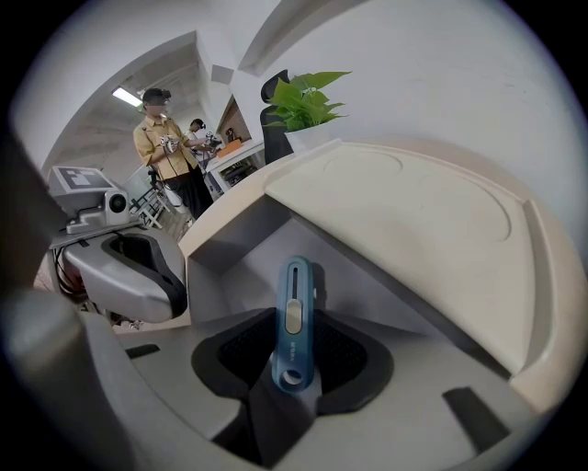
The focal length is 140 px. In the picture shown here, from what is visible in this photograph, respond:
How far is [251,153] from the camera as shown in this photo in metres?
1.067

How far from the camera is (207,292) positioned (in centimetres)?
13.6

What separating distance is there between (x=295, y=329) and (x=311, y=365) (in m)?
0.030

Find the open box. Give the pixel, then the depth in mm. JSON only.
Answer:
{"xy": [241, 240], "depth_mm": 176}

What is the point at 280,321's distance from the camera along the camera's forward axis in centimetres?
9.8

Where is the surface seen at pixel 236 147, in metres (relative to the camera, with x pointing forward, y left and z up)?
(1.177, 0.568, 0.884)

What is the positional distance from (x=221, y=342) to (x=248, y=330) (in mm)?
20

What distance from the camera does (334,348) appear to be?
70 mm

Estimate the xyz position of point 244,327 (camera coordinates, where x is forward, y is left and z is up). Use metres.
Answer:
(0.070, 0.029, -0.053)

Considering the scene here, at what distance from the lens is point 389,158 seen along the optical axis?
0.400 feet

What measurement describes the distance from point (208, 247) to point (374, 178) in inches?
7.68

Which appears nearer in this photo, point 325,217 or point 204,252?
point 325,217

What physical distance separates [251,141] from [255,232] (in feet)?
5.410

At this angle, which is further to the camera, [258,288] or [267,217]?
[267,217]

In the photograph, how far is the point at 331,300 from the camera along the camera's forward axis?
0.118 metres

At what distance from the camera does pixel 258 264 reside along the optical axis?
174 millimetres

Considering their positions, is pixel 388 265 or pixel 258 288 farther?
pixel 258 288

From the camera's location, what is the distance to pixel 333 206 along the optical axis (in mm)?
103
